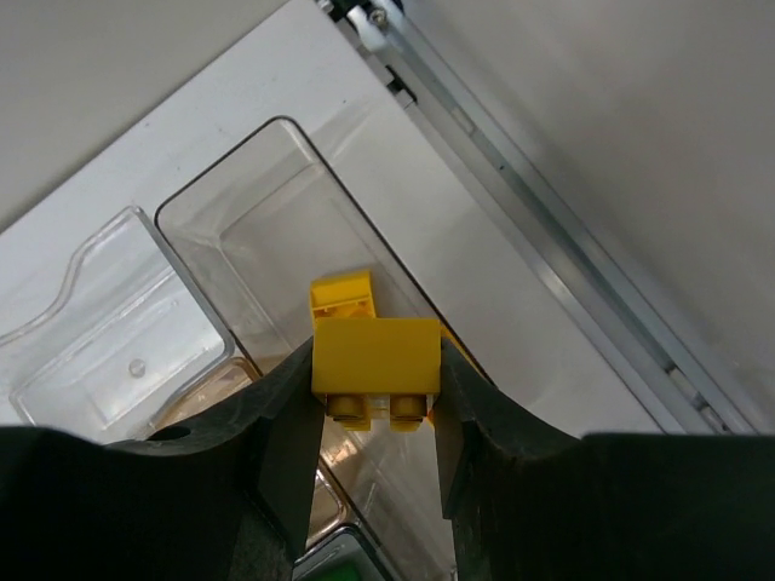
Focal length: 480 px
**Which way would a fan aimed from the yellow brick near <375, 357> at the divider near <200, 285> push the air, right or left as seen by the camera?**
Left.

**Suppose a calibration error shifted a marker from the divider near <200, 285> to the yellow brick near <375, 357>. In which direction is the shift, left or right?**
Right.

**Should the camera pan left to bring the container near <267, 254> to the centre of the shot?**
Yes.

